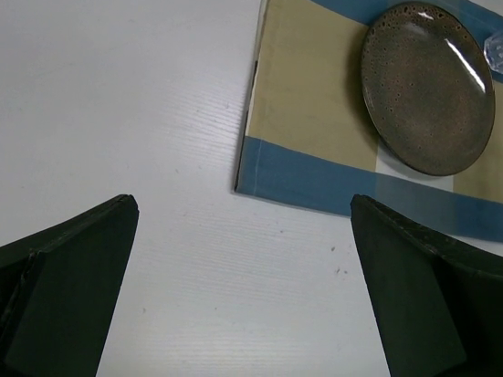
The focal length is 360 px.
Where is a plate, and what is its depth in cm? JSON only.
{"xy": [428, 89], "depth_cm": 49.5}
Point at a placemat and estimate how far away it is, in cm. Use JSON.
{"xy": [312, 153], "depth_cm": 42.0}
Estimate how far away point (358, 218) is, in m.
0.141
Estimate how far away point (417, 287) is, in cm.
8.9
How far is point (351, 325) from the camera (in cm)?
42.0
